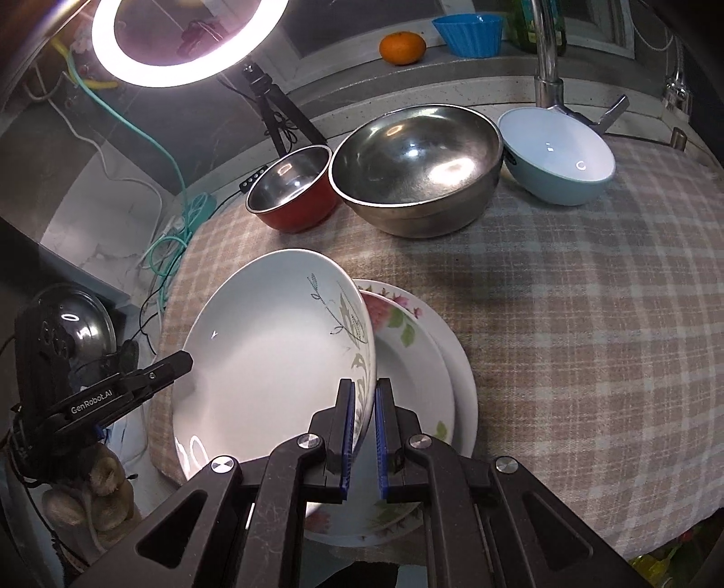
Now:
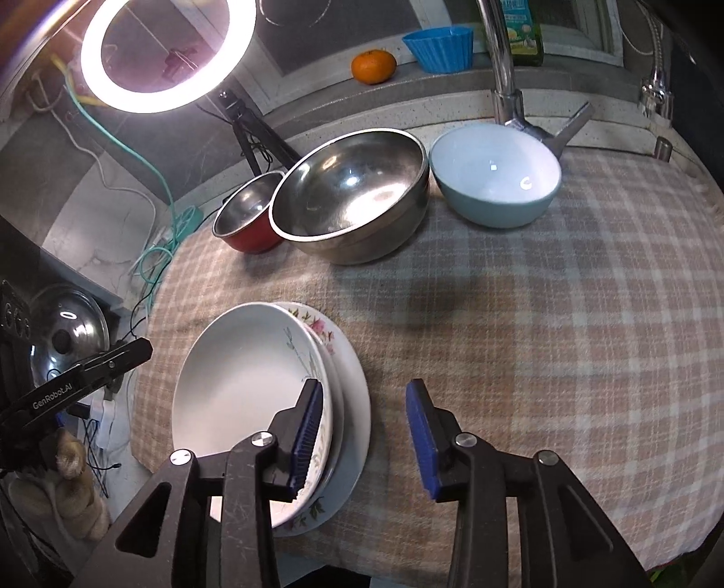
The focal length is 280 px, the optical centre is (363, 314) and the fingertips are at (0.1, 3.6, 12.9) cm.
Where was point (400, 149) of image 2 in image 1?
[459, 124]
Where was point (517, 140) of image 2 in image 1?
[567, 124]
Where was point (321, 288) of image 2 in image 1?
[388, 265]
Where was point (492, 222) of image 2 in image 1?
[561, 200]
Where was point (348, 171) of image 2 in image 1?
[409, 143]
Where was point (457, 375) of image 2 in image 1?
[544, 347]
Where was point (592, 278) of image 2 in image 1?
[641, 255]
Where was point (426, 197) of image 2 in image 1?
[499, 173]
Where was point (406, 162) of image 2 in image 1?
[465, 138]
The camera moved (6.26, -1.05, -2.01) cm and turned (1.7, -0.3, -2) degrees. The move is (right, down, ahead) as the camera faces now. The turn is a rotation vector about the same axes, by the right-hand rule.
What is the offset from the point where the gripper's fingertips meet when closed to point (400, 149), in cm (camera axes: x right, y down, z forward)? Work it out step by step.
Same point in image 1: (459, 124)
Lens distortion: too large to triangulate
Estimated depth ~ 22.0 cm
Right of the camera ~ 3.3 cm
Down from the camera ~ -15.0 cm
Offset = (right, down, depth) - fingertips = (3.3, -15.0, 22.0) - (0.1, 3.6, 12.9) = (3.2, -18.6, 9.1) cm
If I closed now, would that point be between the fingertips? no
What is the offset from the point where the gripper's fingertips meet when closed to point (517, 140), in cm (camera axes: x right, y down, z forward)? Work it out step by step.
Same point in image 1: (567, 124)
Lens distortion: too large to triangulate
Estimated depth ~ 18.5 cm
Right of the camera ~ 13.6 cm
Down from the camera ~ -15.5 cm
Offset = (right, down, depth) - fingertips = (13.6, -15.5, 18.5) - (0.1, 3.6, 12.9) = (13.5, -19.1, 5.6) cm
If I closed now, would that point be between the fingertips? no
